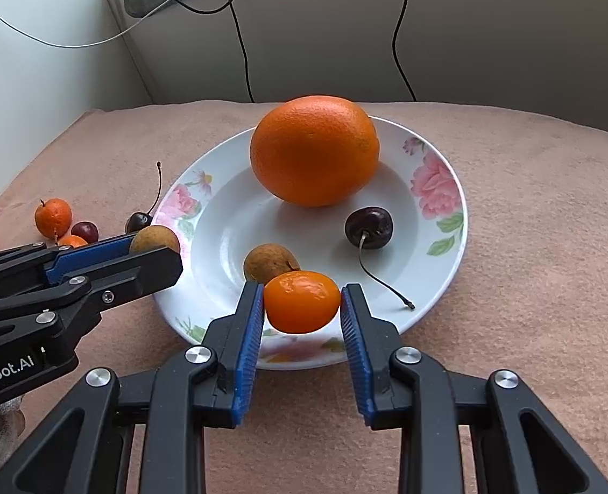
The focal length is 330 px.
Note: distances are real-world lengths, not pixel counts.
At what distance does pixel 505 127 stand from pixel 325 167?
17.6 cm

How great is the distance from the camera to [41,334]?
7.1 cm

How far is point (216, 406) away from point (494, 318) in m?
0.136

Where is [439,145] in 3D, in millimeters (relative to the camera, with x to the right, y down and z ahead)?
(103, -75, 228)

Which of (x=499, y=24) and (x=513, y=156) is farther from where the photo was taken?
(x=499, y=24)

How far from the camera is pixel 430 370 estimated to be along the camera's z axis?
0.247 feet

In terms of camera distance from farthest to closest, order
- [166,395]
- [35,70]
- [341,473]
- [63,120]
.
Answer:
[63,120], [35,70], [341,473], [166,395]

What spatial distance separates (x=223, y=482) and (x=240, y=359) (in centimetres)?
8.8

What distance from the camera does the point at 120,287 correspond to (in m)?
0.112

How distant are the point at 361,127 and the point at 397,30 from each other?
25.7 cm

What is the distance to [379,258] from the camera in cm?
17.2

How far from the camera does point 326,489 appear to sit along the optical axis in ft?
0.366

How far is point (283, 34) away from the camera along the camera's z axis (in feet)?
1.226

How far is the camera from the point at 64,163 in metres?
0.353

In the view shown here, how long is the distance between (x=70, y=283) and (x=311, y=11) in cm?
39.9

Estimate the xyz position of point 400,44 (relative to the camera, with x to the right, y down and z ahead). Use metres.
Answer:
(0.119, -0.241, 0.335)

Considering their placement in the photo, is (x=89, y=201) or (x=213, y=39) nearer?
(x=89, y=201)

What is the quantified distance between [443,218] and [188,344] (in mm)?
149

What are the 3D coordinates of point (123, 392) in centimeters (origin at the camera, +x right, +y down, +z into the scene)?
(-4.5, 3.8, 6.9)

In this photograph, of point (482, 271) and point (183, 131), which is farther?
point (183, 131)

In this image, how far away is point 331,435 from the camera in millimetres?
127

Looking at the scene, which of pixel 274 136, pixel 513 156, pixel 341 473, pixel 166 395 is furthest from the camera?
pixel 513 156

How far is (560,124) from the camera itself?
215 millimetres
